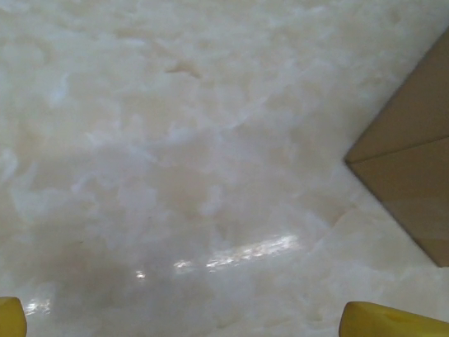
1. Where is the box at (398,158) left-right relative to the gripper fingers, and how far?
Close to 15.5 cm to the right.
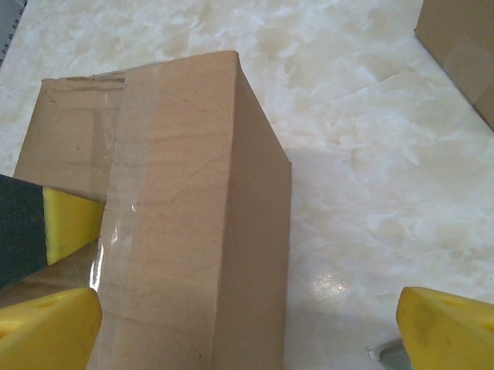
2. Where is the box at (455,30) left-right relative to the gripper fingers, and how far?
Close to 16.3 cm to the right.
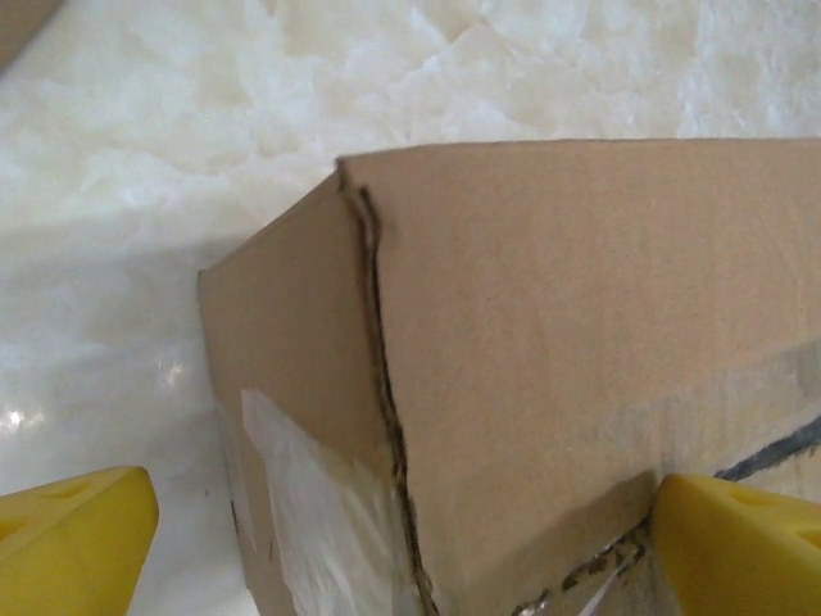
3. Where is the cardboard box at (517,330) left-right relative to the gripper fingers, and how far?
Close to 1.6 cm to the right.
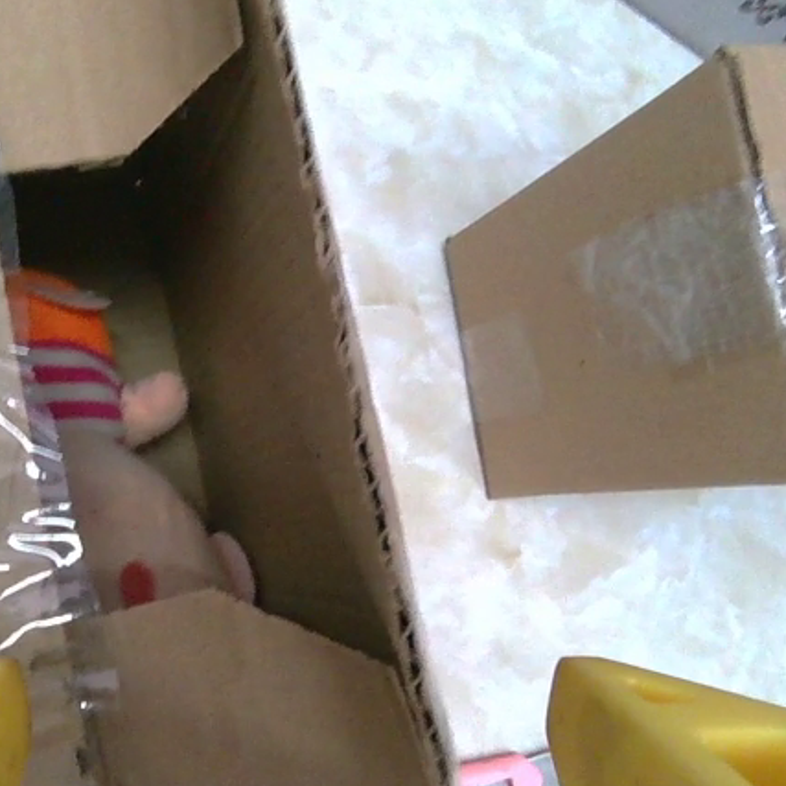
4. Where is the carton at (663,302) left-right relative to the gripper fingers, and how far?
Close to 12.8 cm to the right.
